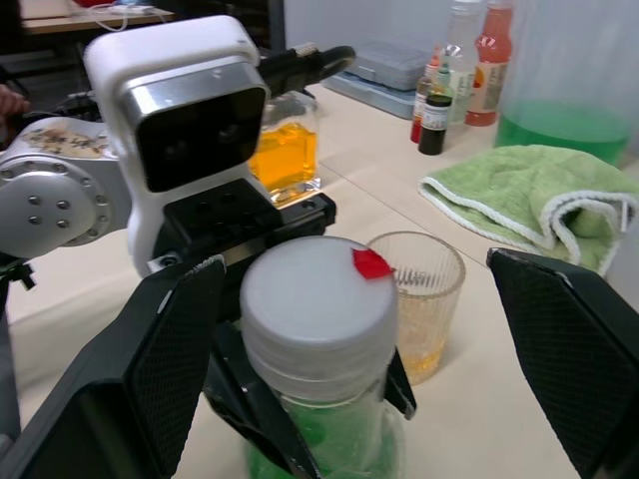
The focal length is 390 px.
[request] What's the z-distance of the point at column 564, row 347 from the camera?
a: 0.071 m
b: 0.153 m
c: 0.015 m
d: 0.033 m
[reply] a
[request] What's the z-distance of the point at column 304, row 298 from the camera?
a: 0.092 m
b: 0.338 m
c: 0.176 m
[reply] a
[request] What's the z-distance of the point at column 227, row 381 from the camera?
a: 0.198 m
b: 0.114 m
[reply] b
[request] What's the z-distance of the point at column 195, row 218 from the camera?
a: 0.135 m
b: 0.254 m
c: 0.072 m
d: 0.039 m
[reply] a
[request] What's the z-distance of the point at column 188, row 84 from the camera?
a: 0.156 m
b: 0.044 m
c: 0.067 m
d: 0.102 m
[reply] d
[request] What's the z-distance of the point at column 603, row 66 from the camera?
a: 1.963 m
b: 0.459 m
c: 0.950 m
[reply] b
[request] What's the depth of the point at column 251, row 221 in this frame?
a: 0.078 m
b: 0.142 m
[reply] b
